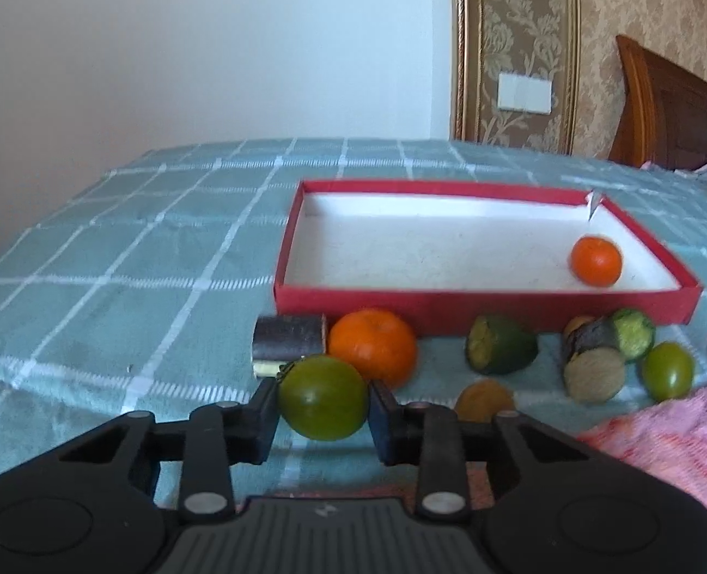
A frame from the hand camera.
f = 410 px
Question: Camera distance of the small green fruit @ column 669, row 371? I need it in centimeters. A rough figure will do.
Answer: 17 centimeters

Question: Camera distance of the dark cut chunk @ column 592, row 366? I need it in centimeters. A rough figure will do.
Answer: 17 centimeters

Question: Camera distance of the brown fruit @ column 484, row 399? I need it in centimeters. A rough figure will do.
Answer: 16 centimeters

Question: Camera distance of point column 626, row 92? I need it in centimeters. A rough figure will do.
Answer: 95 centimeters

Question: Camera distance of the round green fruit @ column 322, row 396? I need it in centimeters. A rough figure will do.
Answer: 13 centimeters

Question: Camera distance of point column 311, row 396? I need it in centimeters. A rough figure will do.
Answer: 13 centimeters

